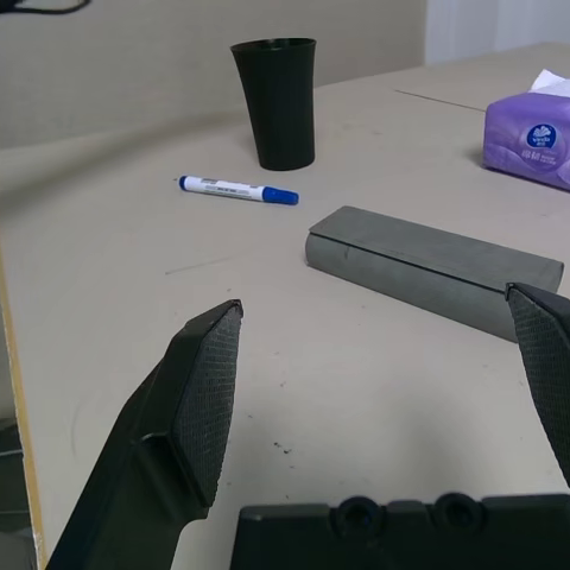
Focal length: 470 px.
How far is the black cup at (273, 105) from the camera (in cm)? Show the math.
Real size ≈ 13.5 cm
Opposite edges: (273, 39), (273, 170)
Apparent size = 170 - 39 = 131 px
Distance from the camera = focal length · real size / apparent size = 470 · 13.5 / 131 = 48.4 cm
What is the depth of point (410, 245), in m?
0.296
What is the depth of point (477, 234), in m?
0.360
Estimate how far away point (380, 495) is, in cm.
19.0
